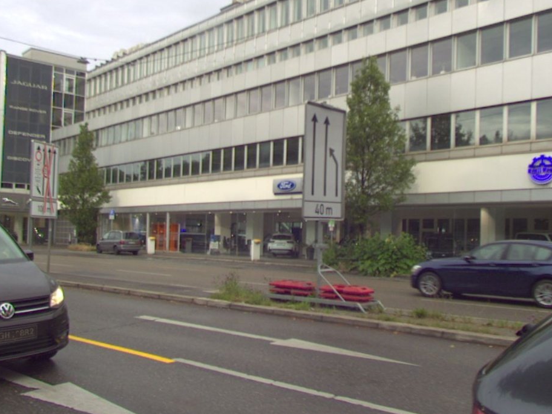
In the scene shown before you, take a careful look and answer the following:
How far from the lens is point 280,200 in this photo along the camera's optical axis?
3605 cm

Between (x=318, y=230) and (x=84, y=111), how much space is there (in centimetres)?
3770

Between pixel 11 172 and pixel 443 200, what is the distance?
156 ft

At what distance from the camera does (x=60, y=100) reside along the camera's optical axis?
64241 mm

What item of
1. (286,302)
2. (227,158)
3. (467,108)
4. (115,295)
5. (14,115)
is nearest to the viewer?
(286,302)

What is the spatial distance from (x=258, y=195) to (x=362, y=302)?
27.5 metres

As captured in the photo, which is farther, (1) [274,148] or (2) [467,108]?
(1) [274,148]

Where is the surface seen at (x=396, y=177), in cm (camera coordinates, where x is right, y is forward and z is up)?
(588, 2978, 138)

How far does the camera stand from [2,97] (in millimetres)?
59957

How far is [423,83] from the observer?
29.0 m

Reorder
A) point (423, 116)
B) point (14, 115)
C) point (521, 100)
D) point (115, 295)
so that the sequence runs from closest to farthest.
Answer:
point (115, 295)
point (521, 100)
point (423, 116)
point (14, 115)

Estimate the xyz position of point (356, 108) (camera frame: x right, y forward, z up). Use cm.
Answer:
(362, 2741, 434)

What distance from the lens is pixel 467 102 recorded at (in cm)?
2720

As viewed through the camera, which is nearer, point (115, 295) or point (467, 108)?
point (115, 295)

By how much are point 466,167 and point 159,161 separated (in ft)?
97.0

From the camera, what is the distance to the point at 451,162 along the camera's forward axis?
2767cm

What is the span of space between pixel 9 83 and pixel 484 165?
166ft

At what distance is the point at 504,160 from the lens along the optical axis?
2580 centimetres

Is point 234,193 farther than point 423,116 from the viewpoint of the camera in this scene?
Yes

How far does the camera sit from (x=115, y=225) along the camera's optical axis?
180ft

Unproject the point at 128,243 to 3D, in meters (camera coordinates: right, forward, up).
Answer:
(-10.70, 43.09, -2.54)

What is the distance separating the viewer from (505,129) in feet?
85.6

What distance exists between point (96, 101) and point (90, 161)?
54.9ft
